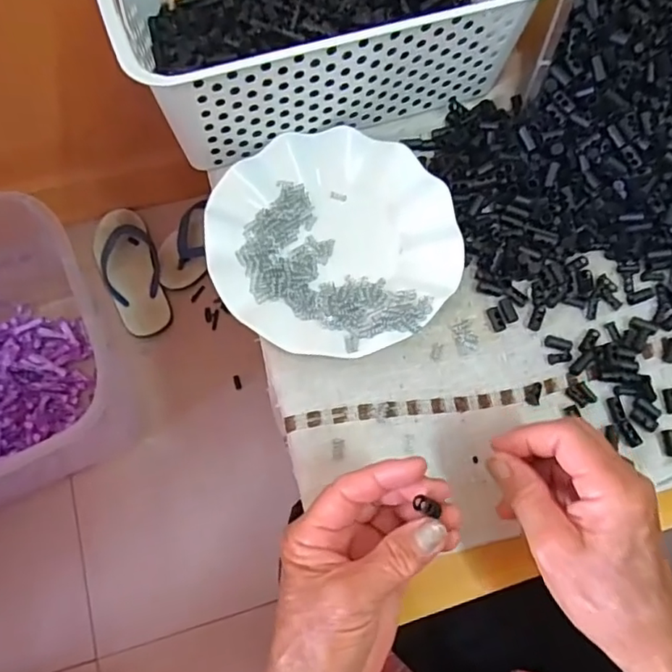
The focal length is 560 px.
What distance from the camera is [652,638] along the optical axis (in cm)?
26.8

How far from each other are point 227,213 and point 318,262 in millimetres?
77

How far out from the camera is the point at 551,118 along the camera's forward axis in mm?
420

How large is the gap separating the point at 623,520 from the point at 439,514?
0.296 feet

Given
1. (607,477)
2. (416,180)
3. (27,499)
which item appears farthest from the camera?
(27,499)

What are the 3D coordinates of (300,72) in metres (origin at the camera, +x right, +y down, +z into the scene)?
(-0.024, -0.178, 0.379)

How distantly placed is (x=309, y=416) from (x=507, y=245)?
195mm

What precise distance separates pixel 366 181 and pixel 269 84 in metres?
0.107

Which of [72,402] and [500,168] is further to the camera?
[72,402]

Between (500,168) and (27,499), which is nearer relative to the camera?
(500,168)

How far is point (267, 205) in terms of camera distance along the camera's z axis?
436mm

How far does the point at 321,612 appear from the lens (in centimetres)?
28.0

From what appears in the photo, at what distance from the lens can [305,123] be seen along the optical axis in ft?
1.433

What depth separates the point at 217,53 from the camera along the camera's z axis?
1.381 ft

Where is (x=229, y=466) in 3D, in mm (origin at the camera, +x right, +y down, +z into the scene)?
(-175, 215, 924)

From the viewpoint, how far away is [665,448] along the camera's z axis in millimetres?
388

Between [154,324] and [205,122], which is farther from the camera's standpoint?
[154,324]

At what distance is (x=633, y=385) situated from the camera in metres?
0.400

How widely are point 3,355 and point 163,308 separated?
24.3 centimetres

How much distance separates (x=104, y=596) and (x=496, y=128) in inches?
30.99

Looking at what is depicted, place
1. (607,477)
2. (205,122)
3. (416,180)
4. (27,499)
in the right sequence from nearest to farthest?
(607,477) < (205,122) < (416,180) < (27,499)

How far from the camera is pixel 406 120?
468 millimetres

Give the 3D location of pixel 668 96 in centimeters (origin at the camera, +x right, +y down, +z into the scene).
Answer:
(24.8, -17.8, 41.8)
